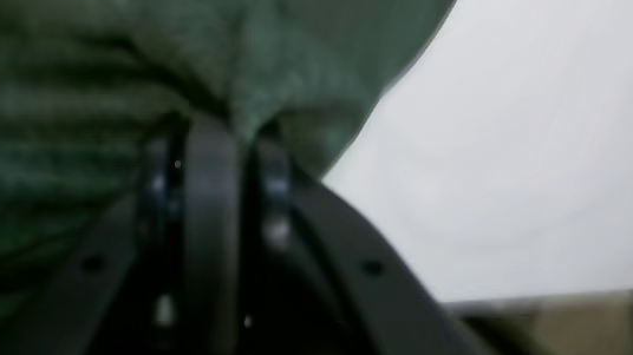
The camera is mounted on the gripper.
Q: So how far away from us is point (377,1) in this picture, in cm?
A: It's roughly 25.0 cm from the lens.
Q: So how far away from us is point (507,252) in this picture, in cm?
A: It's roughly 31.7 cm from the lens.
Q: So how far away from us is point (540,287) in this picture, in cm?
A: It's roughly 33.3 cm from the lens.
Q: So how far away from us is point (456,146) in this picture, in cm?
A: It's roughly 28.8 cm from the lens.
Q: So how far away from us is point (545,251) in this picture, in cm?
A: It's roughly 32.7 cm from the lens.
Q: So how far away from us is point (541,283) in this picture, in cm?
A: It's roughly 33.2 cm from the lens.
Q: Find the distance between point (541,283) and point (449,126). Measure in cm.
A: Straight line: 10.3 cm.
